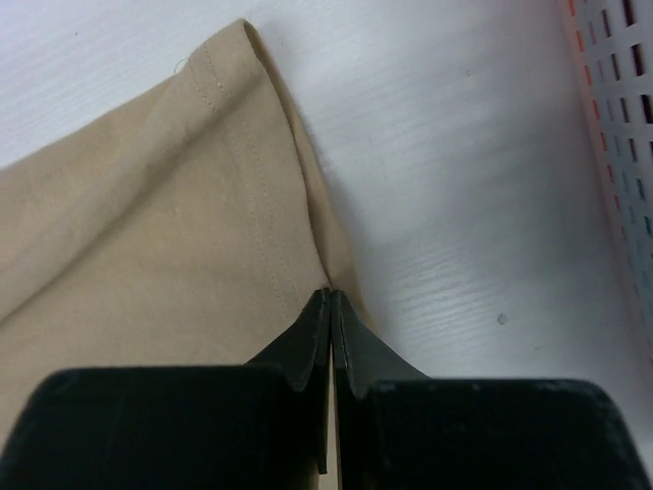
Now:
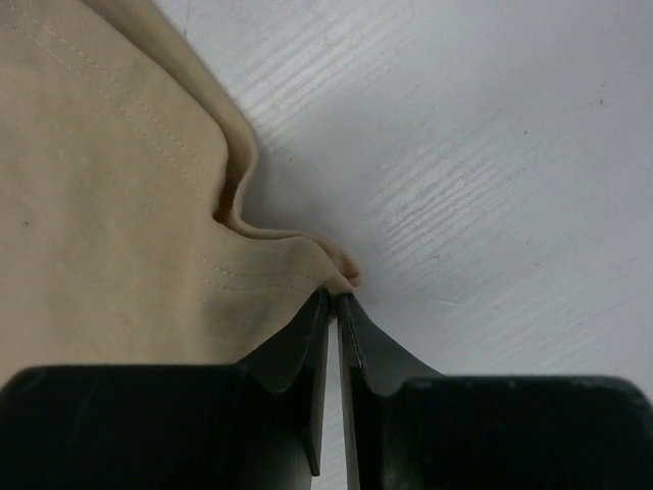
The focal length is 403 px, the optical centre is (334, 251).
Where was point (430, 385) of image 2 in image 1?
on the gripper
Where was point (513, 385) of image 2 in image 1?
on the gripper
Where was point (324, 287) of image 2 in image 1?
moved
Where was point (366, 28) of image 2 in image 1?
out of view
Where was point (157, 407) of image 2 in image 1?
on the gripper
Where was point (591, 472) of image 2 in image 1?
on the gripper
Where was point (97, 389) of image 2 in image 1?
on the gripper
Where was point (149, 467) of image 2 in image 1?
on the gripper
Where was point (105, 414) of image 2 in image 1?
on the gripper
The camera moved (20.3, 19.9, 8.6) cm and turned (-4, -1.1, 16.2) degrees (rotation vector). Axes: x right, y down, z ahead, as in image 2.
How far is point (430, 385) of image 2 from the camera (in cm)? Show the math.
Match in image 1: it moves with the camera, so can't triangulate
Depth ~ 3.9 cm
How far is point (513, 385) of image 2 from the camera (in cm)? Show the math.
Match in image 1: it moves with the camera, so can't triangulate
Depth ~ 3.3 cm
